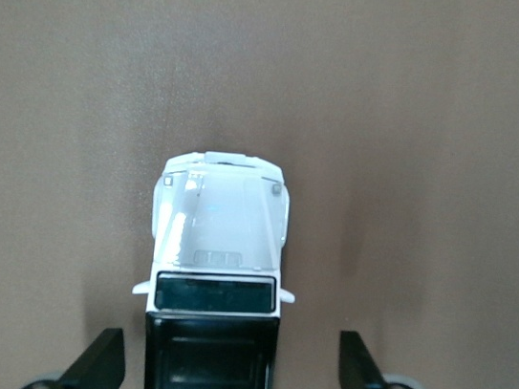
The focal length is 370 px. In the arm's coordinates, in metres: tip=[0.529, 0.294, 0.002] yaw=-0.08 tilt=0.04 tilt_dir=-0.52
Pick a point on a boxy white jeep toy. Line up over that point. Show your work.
Boxy white jeep toy: pixel (217, 261)
Going straight down, the gripper lands at: (235, 340)
Gap right in the image ≈ -0.005 m
Gap up in the image ≈ 0.045 m
Image right, in the arm's axes = (cos(yaw), sin(yaw)) = (cos(-0.08), sin(-0.08)) = (0.997, -0.080)
Image up, in the arm's axes = (-sin(yaw), cos(yaw)) = (0.080, 0.997)
Move = gap right * image right + gap up * image up = -0.005 * (0.997, -0.080) + 0.045 * (0.080, 0.997) = (-0.001, 0.045) m
Goal = tip + move = (0.529, 0.294) + (-0.001, 0.045) = (0.528, 0.339) m
Distance to move = sqrt((-0.001)^2 + 0.045^2) = 0.045 m
Already lined up (within 0.02 m)? 0.045 >= 0.02, so no
